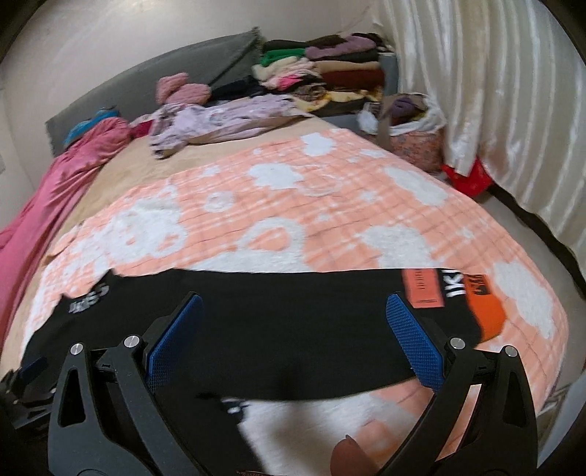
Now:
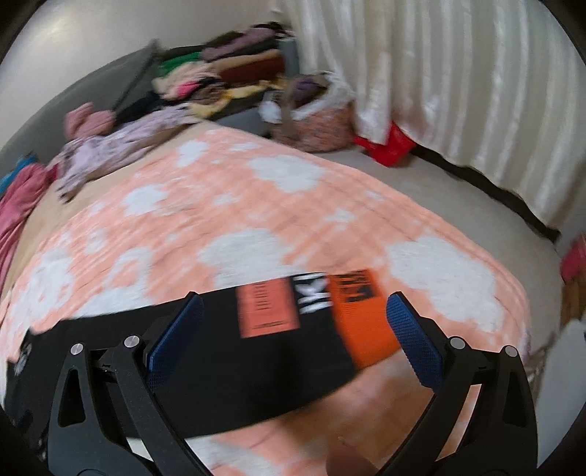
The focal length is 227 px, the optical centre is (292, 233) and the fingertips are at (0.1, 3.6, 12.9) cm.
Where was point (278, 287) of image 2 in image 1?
[431, 275]
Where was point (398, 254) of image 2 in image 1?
[500, 270]
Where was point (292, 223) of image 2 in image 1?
[432, 230]
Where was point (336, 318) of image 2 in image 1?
[468, 303]
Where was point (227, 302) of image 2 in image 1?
[394, 279]
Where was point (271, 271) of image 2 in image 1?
[422, 262]
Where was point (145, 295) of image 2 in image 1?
[302, 262]
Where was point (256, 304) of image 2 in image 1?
[417, 284]
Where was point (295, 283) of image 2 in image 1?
[442, 274]
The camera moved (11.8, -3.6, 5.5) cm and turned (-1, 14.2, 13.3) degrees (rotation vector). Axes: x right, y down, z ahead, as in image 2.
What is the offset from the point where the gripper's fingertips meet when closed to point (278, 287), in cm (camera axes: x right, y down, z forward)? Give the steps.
Same point in image 1: (431, 275)
Lens distortion: too large to triangulate
Depth by eye ≈ 19.7 cm
Right of the camera = (x - centre x) × depth / focal length = (278 - 292) × 19.7 / 227 = -1.2 cm
Down from the camera = (y - centre y) × depth / focal length = (287 - 233) × 19.7 / 227 = 4.7 cm
From the fingertips = (right, down, depth) - fingertips = (-1.2, 4.7, 19.7) - (0.1, 3.6, 12.9) = (-1.3, 1.1, 6.8) cm
Between the fingers? no
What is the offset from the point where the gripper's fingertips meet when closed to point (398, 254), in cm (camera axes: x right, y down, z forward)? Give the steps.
Same point in image 1: (500, 270)
Lens distortion: too large to triangulate
Depth by eye ≈ 21.4 cm
Right of the camera ≈ 10.8 cm
Down from the camera ≈ 2.1 cm
From the fingertips = (right, down, depth) - fingertips = (10.8, 2.1, 21.4) - (0.1, 3.6, 12.9) = (10.7, -1.5, 8.5) cm
Between the fingers? no
